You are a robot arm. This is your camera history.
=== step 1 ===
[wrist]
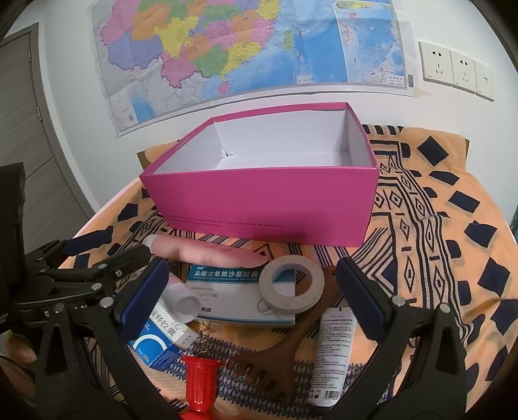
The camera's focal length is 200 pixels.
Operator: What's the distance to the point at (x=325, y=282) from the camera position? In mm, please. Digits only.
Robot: 166
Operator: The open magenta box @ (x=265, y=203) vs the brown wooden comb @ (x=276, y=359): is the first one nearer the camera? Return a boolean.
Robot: False
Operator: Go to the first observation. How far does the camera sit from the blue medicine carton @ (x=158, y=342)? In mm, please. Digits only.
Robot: 133
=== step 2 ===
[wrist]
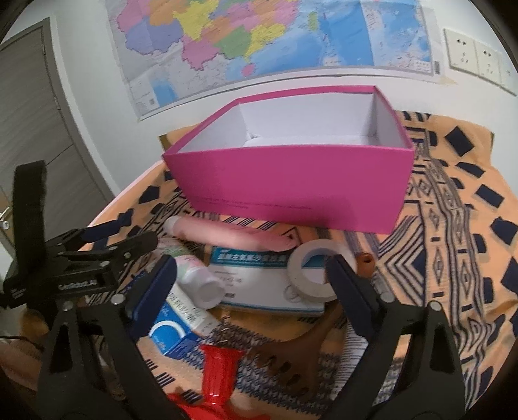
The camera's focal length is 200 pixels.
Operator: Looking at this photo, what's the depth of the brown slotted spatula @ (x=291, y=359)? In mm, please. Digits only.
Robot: 110
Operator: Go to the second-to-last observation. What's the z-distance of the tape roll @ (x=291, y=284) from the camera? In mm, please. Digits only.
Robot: 172
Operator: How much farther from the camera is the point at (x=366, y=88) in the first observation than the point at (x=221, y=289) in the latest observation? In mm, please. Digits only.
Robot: 136
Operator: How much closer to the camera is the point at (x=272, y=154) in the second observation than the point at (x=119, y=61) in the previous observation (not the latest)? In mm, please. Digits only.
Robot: 244
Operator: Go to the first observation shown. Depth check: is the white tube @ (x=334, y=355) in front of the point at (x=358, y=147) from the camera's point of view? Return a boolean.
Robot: True
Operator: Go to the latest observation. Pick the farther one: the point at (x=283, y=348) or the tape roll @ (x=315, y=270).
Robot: tape roll @ (x=315, y=270)
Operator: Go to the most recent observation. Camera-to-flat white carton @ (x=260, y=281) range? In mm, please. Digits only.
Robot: 170
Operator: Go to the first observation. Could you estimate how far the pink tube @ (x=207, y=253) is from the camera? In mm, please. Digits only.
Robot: 204
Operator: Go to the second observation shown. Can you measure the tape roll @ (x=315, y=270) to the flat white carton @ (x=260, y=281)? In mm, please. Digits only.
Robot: 50
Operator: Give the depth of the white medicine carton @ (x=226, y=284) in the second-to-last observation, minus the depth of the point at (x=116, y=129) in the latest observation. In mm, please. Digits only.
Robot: -575
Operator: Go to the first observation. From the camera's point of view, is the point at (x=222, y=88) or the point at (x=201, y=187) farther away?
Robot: point at (x=222, y=88)
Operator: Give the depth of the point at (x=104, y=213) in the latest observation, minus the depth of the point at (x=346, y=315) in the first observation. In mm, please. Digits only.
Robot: 256
